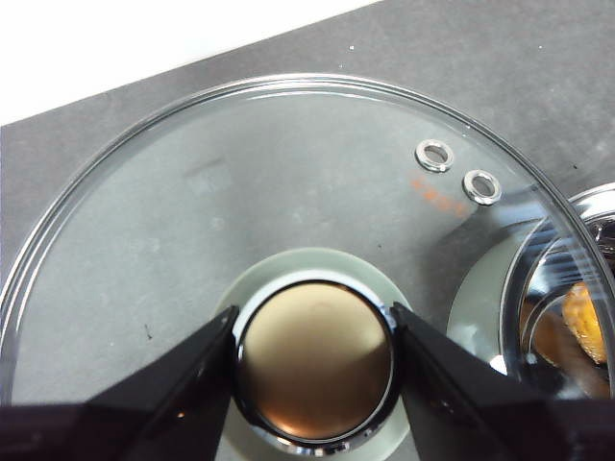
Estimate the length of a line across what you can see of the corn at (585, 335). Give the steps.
Physical size ≈ 5.9 cm
Endpoints: (570, 289), (595, 362)
Size in the image = sqrt((595 - 570)^2 + (362 - 289)^2) = 77 px
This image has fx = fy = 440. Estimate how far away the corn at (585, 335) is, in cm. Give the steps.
Distance = focal length * physical size / size in the image = 440 * 5.9 / 77 = 33.7 cm
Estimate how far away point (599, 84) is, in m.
0.50
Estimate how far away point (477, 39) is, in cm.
52.5
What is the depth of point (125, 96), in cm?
51.1
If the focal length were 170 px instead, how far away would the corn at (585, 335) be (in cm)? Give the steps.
Distance = focal length * physical size / size in the image = 170 * 5.9 / 77 = 13.0 cm
